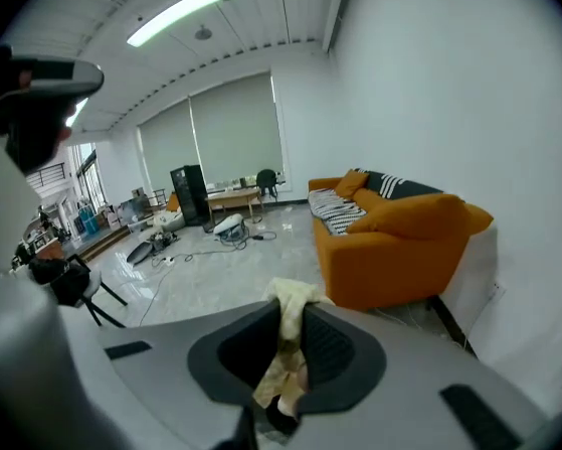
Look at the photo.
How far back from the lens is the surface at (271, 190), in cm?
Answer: 306.4 cm.
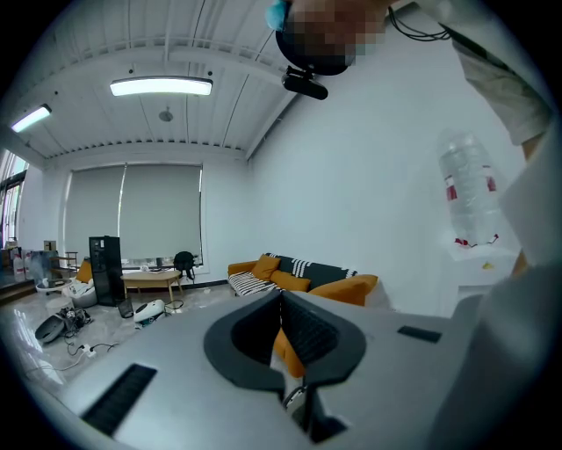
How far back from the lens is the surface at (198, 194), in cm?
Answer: 270.7 cm.
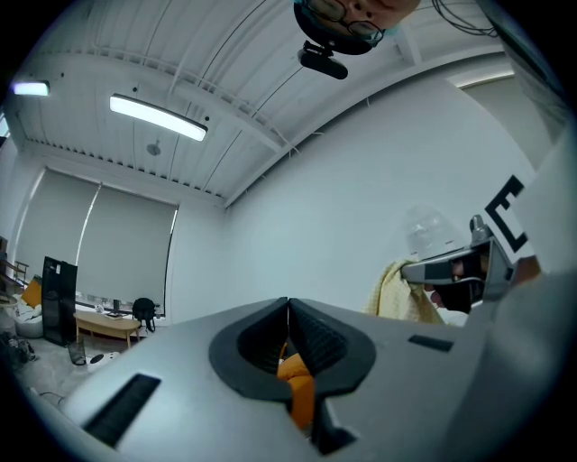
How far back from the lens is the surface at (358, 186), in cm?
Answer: 110.4 cm.
